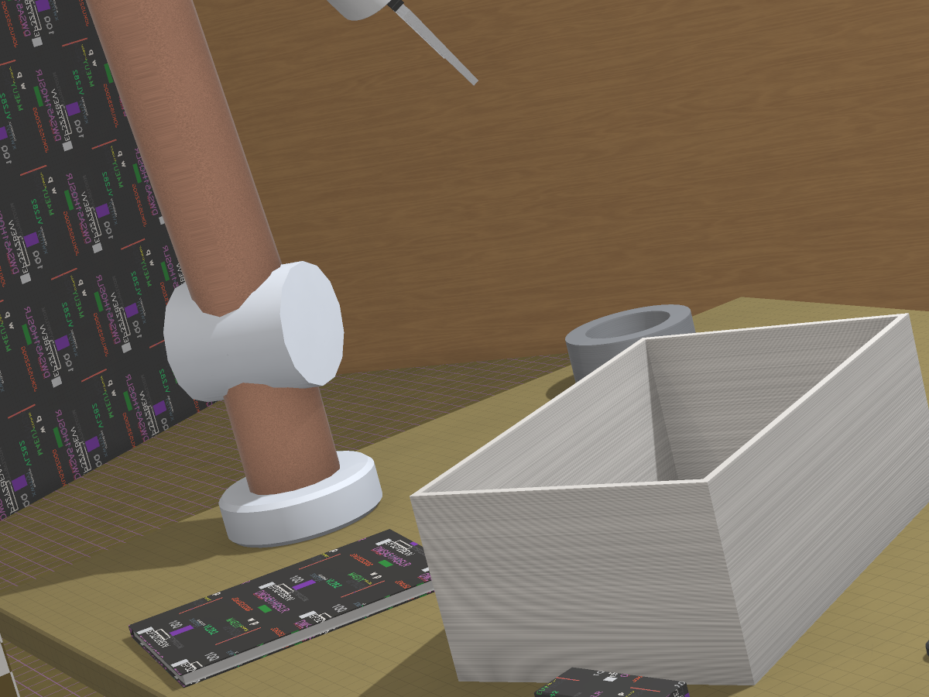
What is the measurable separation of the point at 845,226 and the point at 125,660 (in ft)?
11.615

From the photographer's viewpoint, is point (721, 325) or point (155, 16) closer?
point (155, 16)

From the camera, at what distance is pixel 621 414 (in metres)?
1.472

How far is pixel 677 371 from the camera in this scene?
4.924 ft

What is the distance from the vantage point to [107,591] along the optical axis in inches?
65.50

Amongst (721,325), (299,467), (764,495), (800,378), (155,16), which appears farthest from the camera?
(721,325)

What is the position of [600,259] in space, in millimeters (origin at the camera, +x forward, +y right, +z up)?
(5193, 327, 213)

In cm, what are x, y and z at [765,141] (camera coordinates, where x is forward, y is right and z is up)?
(486.3, 67.8, 46.7)

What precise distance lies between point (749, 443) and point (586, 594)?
12.7 cm

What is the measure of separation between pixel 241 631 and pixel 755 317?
2.340ft

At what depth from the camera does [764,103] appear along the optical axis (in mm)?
4834

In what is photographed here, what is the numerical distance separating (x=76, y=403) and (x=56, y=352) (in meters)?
0.139

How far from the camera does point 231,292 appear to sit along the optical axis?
163.8 centimetres

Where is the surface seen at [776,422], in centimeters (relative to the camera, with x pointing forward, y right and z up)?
(123.7, 17.9, -4.2)

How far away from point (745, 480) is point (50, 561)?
3.639 metres

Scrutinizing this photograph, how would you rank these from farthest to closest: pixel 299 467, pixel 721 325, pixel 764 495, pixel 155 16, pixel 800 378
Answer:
pixel 721 325 → pixel 299 467 → pixel 155 16 → pixel 800 378 → pixel 764 495

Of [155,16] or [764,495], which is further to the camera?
[155,16]

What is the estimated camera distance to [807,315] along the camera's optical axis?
1.955 meters

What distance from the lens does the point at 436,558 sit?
1281mm

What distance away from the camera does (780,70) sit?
478.8 cm

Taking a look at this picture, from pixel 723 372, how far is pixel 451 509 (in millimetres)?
297

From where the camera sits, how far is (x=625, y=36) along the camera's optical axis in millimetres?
4964

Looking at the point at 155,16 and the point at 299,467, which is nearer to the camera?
the point at 155,16
